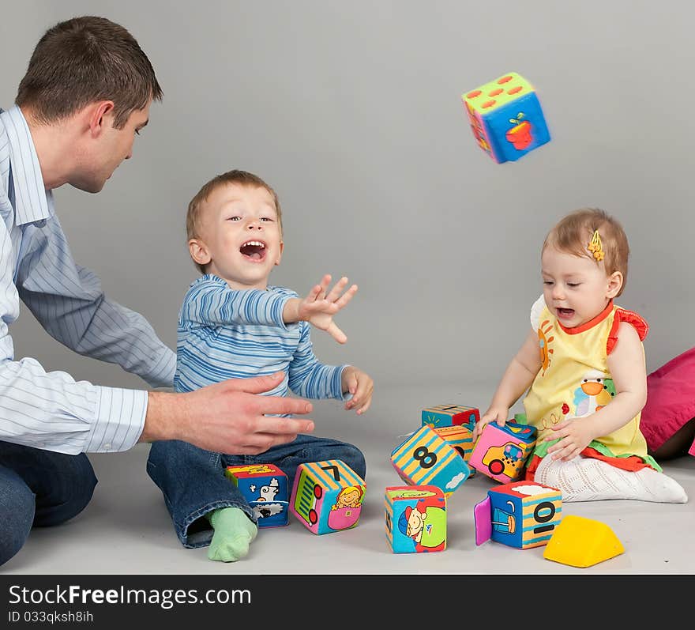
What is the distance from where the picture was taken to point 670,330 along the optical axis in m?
3.17

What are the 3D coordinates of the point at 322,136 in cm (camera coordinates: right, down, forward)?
(-9, -62, 343)

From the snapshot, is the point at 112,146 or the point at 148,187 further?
the point at 148,187

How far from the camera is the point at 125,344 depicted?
235 cm

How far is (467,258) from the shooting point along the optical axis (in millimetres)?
3412

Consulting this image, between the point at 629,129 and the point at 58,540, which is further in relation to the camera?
the point at 629,129

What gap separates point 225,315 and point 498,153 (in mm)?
685

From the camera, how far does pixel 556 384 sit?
2203 mm

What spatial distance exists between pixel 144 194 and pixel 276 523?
1794mm

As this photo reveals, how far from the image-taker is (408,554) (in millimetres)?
1711

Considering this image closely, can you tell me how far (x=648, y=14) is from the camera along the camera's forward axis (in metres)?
3.30

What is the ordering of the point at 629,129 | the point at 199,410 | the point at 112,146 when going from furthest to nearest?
the point at 629,129, the point at 112,146, the point at 199,410

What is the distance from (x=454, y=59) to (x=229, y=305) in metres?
1.74

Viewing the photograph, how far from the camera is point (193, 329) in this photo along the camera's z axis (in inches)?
84.0

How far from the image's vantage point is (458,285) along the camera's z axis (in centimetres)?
340

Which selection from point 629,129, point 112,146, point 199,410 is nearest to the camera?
point 199,410

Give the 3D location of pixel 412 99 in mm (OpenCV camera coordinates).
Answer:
(224, -739, 3418)

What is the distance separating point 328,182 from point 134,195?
2.17 feet

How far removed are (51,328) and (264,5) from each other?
1.58 metres

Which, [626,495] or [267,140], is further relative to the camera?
[267,140]

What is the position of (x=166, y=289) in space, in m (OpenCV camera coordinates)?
(-0.61, -0.09, 3.36)

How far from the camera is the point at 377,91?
3412 millimetres

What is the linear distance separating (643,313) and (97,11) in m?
2.06
